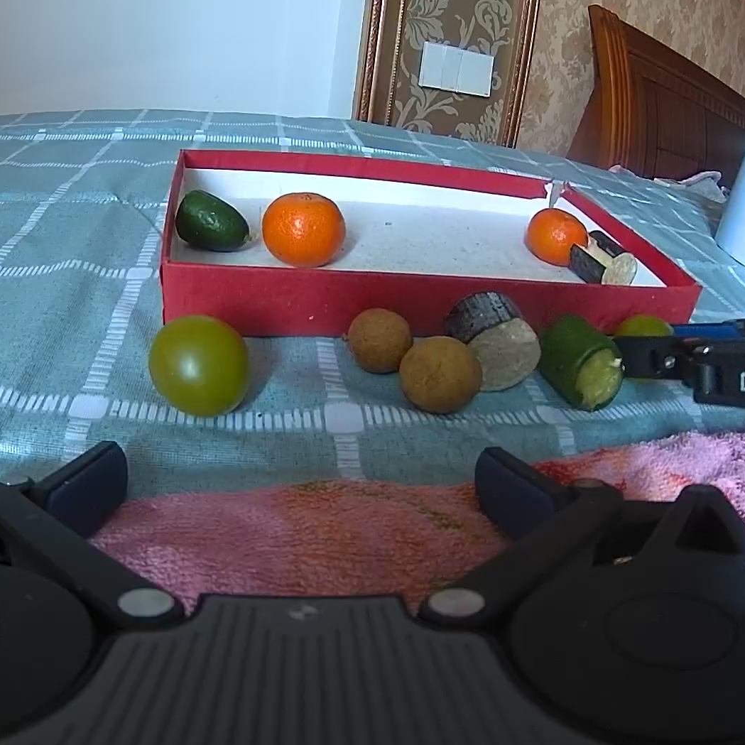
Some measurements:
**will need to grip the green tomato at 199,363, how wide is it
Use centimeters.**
3.4

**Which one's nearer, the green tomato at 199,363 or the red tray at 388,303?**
green tomato

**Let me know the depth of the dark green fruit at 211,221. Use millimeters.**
277

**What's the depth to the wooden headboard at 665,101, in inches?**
43.7

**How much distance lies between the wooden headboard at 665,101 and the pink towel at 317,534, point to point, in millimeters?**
1550

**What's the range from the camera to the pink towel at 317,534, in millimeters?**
123

